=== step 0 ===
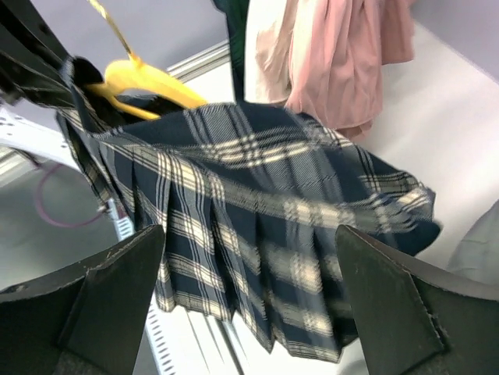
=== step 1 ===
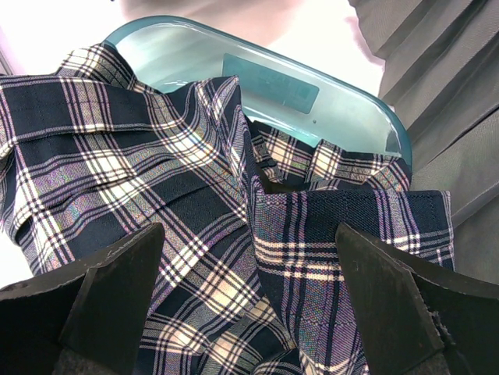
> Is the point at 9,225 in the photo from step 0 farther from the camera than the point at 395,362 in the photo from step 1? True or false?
true
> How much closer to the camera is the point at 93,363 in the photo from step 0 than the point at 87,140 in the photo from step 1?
21.1 cm
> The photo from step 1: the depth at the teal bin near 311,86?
36.9 cm
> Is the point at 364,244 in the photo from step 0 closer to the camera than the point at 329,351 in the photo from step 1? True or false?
true
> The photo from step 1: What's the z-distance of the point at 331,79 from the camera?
35.8 cm
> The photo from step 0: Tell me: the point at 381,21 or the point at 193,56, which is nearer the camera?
the point at 381,21
